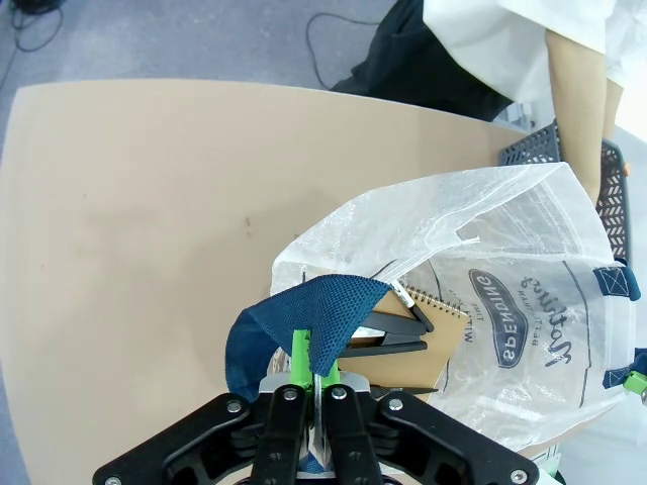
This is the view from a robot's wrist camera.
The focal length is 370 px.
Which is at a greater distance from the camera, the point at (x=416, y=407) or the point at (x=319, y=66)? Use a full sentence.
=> Ranking the point at (x=416, y=407) and the point at (x=319, y=66) by depth, the farther comes out as the point at (x=319, y=66).
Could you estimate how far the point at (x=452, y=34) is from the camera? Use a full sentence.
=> The range from the camera to the point at (x=452, y=34) is 0.469 m.
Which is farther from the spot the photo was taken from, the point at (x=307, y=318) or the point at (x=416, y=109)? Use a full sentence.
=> Between the point at (x=307, y=318) and the point at (x=416, y=109), the one lying at greater depth is the point at (x=416, y=109).
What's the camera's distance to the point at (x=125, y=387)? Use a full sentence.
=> From the lens, the point at (x=125, y=387) is about 0.353 m away.
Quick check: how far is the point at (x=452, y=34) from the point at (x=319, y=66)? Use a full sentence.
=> The 3D distance between the point at (x=452, y=34) and the point at (x=319, y=66) comes to 0.928 m.
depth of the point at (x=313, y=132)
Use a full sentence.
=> The estimated depth of the point at (x=313, y=132) from the camera is 0.420 m.
